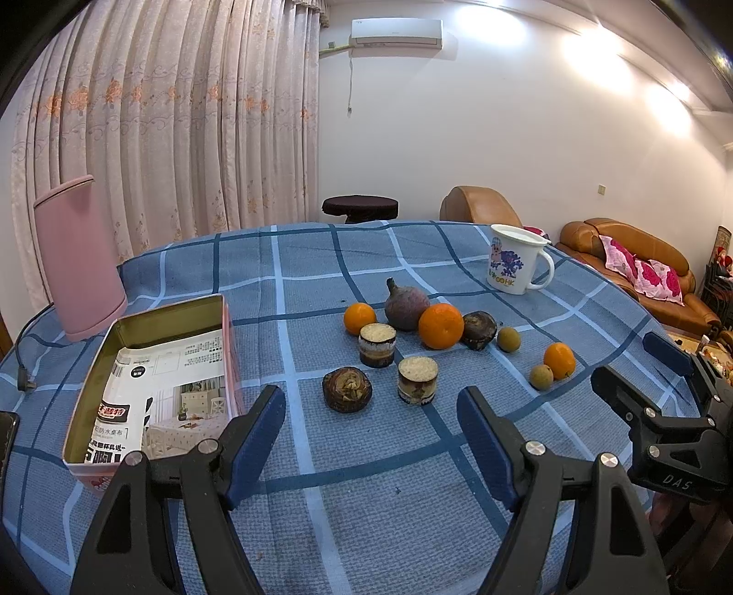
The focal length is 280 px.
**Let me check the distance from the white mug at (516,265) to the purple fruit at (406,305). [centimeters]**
Approximately 22.2 centimeters

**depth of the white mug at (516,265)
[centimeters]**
Approximately 38.9 centimeters

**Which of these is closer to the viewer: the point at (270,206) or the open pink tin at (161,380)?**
The open pink tin at (161,380)

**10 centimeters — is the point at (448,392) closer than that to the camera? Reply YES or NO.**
NO

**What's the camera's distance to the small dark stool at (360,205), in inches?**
Approximately 79.7 inches

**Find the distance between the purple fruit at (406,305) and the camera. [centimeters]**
Approximately 29.3 centimeters

